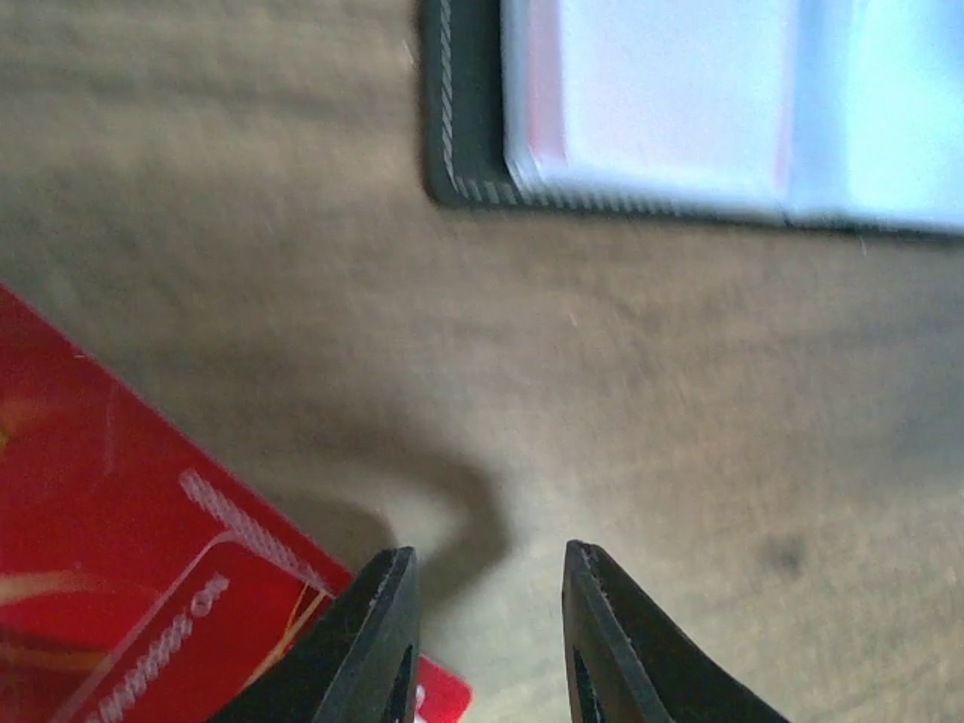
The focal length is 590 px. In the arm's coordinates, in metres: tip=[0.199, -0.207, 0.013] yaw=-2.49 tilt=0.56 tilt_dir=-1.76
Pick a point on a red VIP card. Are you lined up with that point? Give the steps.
Red VIP card: pixel (118, 512)
Going straight down, the gripper lands at: (470, 562)
Gap right in the picture: about -0.052 m
Gap up in the picture: about 0.016 m
Picture right, in the arm's axes = (cos(yaw), sin(yaw)) = (cos(-2.49), sin(-2.49)) = (-0.795, -0.606)
Picture up, in the arm's axes = (-sin(yaw), cos(yaw)) = (0.606, -0.795)
Move = gap right * picture right + gap up * picture up = -0.052 * (-0.795, -0.606) + 0.016 * (0.606, -0.795) = (0.051, 0.019) m
Target = tip + move = (0.199, -0.207) + (0.051, 0.019) = (0.250, -0.188) m
Length of the move = sqrt(0.051^2 + 0.019^2) = 0.054 m
Lined up (within 0.02 m)? 0.054 >= 0.02, so no
